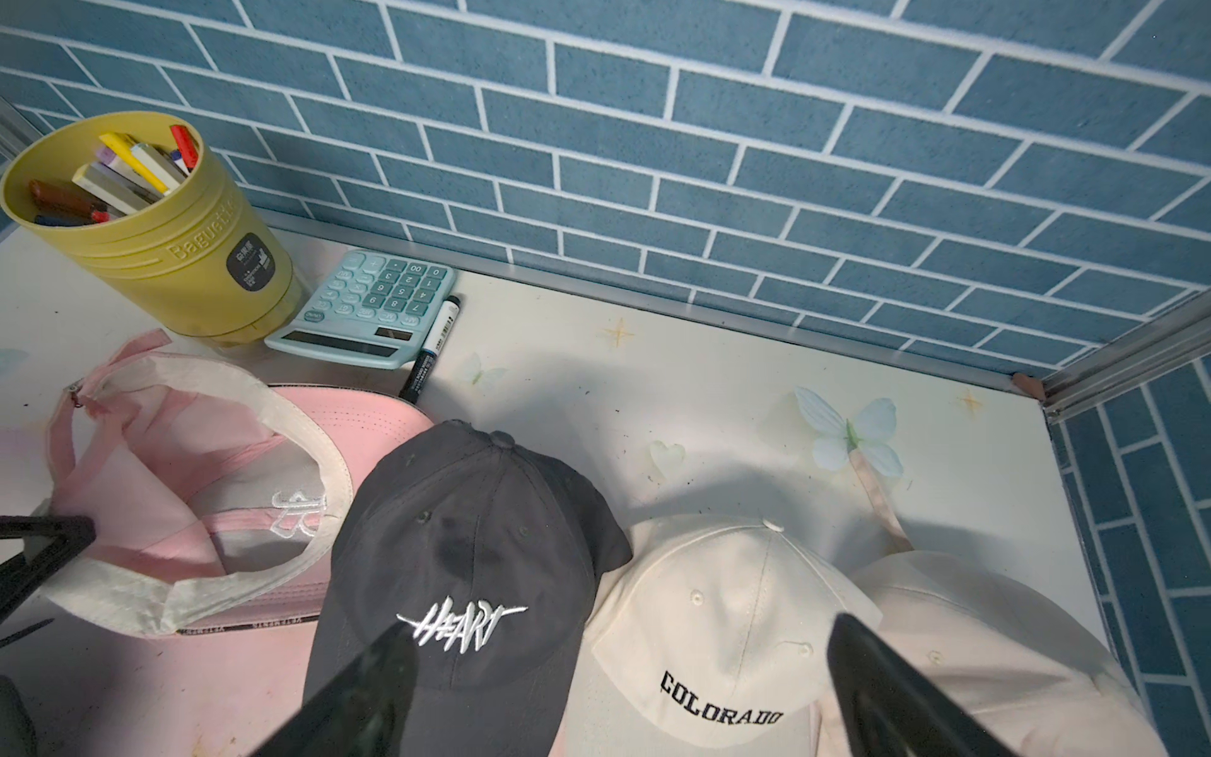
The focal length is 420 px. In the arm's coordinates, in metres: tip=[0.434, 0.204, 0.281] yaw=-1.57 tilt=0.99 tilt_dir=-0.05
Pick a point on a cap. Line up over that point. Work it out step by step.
Cap: pixel (481, 540)
Spot straight below the gripper: (586, 648)
Gap right in the picture: about -0.068 m
Gap up in the picture: about 0.052 m
Picture right, in the arm's axes = (cos(yaw), sin(yaw)) = (cos(-1.57), sin(-1.57)) = (0.001, -1.000)
Picture up, in the arm's axes = (-sin(yaw), cos(yaw)) = (1.000, 0.001)
Move = gap right * picture right + gap up * picture up = -0.068 * (0.001, -1.000) + 0.052 * (1.000, 0.001) = (0.052, 0.068) m
Goal = tip + move = (0.434, 0.204) + (0.052, 0.068) = (0.486, 0.272) m
Length of the move = sqrt(0.052^2 + 0.068^2) = 0.086 m
Lined up before the move (within 0.02 m)? 0.086 >= 0.02, so no
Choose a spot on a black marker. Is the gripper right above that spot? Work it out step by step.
Black marker: pixel (448, 313)
Spot straight below the gripper: (586, 648)
Gap right in the picture: about -0.152 m
Gap up in the picture: about 0.278 m
Picture right, in the arm's axes = (cos(yaw), sin(yaw)) = (cos(-1.57), sin(-1.57)) = (0.001, -1.000)
Picture up, in the arm's axes = (-sin(yaw), cos(yaw)) = (1.000, 0.001)
Move = gap right * picture right + gap up * picture up = -0.152 * (0.001, -1.000) + 0.278 * (1.000, 0.001) = (0.278, 0.152) m
Goal = tip + move = (0.434, 0.204) + (0.278, 0.152) = (0.712, 0.356) m
Length of the move = sqrt(0.278^2 + 0.152^2) = 0.317 m
Lined up (within 0.02 m)? 0.317 >= 0.02, so no
